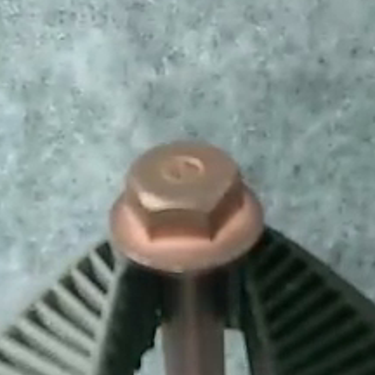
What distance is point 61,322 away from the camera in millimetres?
103

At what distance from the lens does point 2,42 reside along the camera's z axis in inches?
7.33

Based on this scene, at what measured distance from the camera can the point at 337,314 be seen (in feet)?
0.34

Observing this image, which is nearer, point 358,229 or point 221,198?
point 221,198

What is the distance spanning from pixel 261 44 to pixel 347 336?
0.317ft

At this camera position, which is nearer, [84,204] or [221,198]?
[221,198]

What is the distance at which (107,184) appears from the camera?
0.18 m

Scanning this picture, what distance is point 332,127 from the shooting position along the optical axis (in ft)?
0.58

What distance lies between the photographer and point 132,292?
0.364 feet

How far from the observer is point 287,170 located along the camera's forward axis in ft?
0.58

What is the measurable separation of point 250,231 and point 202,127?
72 millimetres

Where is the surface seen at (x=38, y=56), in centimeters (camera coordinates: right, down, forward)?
(-3.5, -3.1, 18.5)

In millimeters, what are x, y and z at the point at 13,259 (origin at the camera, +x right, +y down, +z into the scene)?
(-39, 16, 180)

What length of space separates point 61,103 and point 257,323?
9.6 cm

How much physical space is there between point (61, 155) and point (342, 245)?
0.220 feet

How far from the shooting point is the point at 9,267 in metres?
0.18
